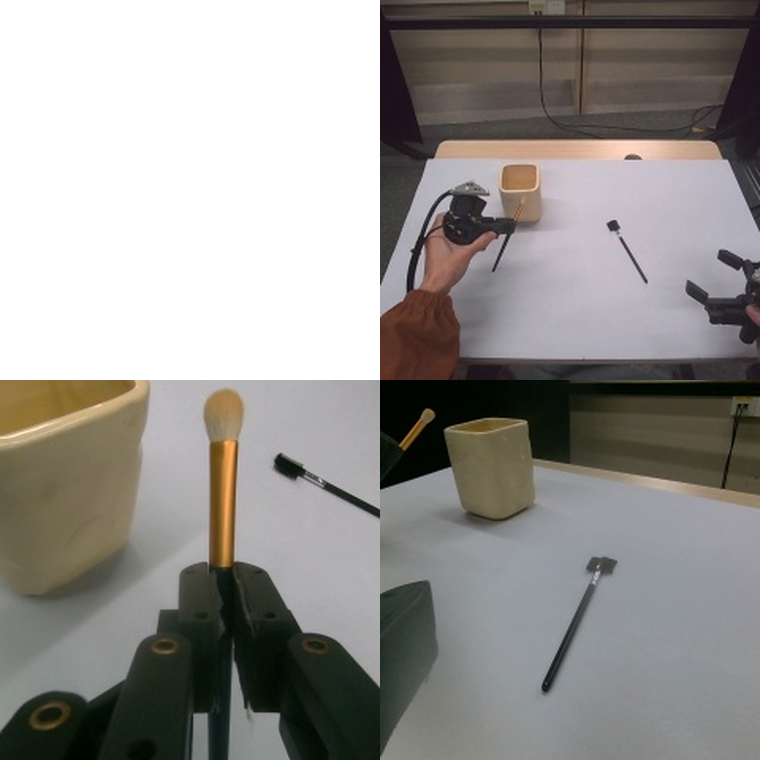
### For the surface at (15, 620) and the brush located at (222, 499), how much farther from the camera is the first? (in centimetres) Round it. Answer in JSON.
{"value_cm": 10}

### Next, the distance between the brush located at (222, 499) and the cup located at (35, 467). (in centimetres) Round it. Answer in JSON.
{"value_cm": 7}

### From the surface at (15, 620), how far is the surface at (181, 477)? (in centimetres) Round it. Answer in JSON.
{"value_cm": 16}

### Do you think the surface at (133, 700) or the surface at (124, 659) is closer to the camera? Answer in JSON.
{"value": "surface at (133, 700)"}

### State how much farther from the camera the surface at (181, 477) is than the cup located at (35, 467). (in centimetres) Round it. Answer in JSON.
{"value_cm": 15}

